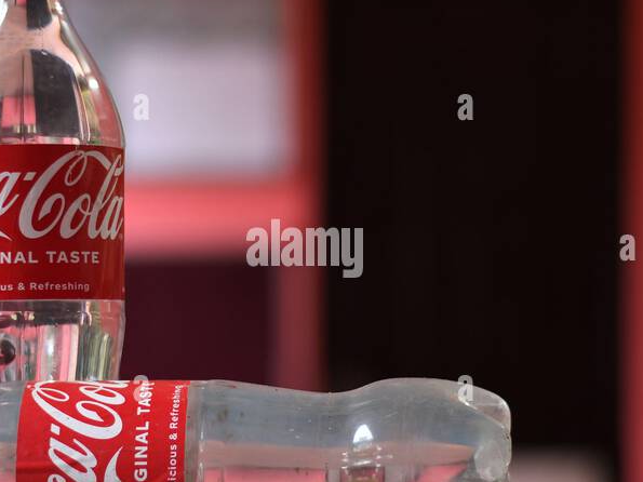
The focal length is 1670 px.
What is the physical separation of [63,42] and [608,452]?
3.68 m

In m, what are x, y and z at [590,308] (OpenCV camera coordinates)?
(0.74, 0.19, 4.58)

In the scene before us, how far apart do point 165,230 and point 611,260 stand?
1221mm

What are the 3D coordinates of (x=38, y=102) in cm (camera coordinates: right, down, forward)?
(-18, -9, 107)

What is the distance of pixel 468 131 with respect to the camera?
15.2 feet

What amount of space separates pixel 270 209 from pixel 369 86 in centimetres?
43

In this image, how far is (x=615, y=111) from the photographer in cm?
464

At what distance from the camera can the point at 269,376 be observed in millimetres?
4528

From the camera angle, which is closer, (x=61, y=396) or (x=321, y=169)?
(x=61, y=396)

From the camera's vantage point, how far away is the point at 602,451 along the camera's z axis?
454 centimetres

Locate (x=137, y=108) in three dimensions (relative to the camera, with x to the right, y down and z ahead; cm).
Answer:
(-50, -36, 453)

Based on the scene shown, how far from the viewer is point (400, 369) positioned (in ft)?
15.0

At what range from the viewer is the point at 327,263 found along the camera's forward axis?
462cm

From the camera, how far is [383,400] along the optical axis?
87cm

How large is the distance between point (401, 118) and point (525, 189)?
40cm

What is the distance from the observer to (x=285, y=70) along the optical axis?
15.2 ft

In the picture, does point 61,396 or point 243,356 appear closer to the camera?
point 61,396

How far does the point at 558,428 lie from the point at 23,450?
3885 millimetres

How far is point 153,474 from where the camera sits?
0.77 m

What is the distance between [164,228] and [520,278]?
984mm

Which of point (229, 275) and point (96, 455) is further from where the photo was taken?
point (229, 275)
